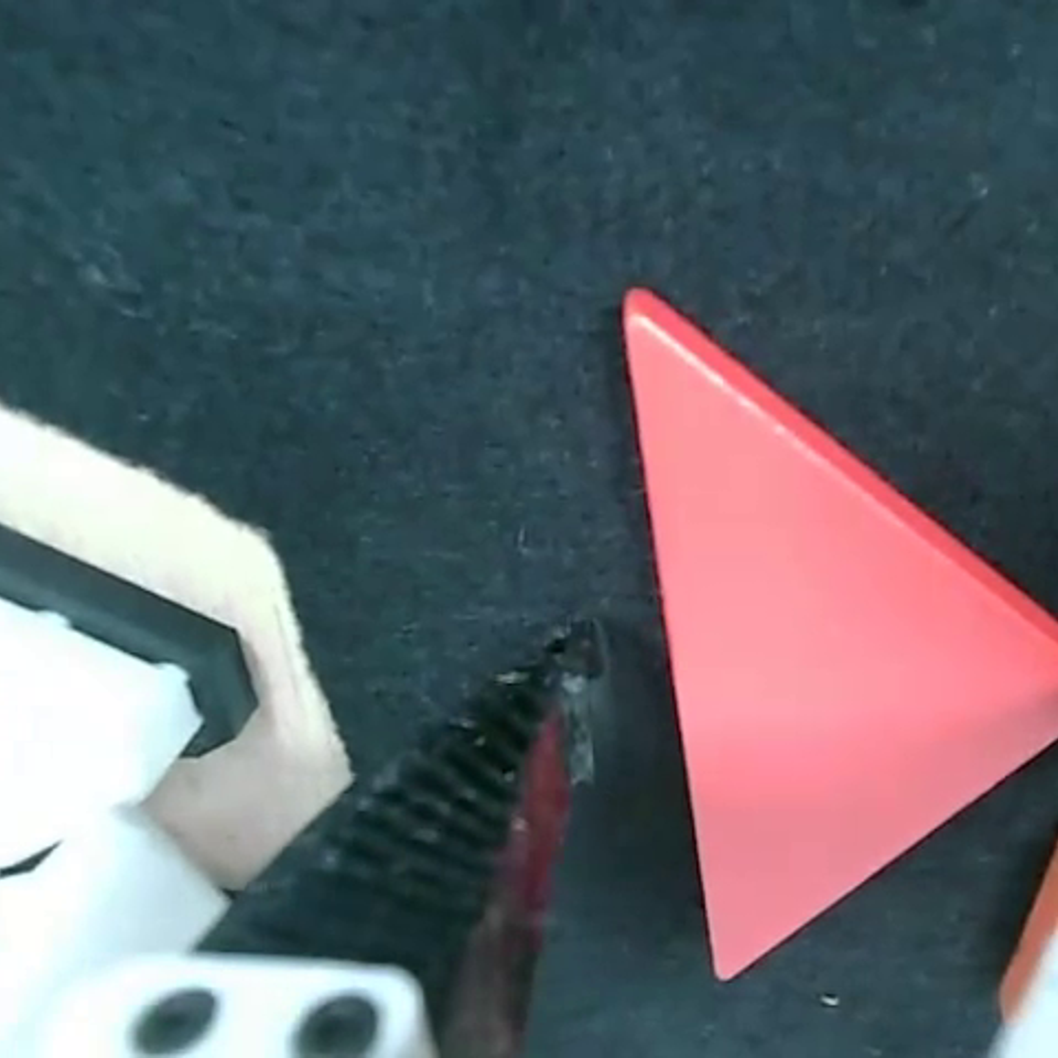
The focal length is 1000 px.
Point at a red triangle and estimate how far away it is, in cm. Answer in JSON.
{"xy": [829, 662], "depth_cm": 11.7}
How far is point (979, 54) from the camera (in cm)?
9.0
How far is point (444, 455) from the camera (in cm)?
11.0
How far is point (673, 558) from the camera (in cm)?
11.2
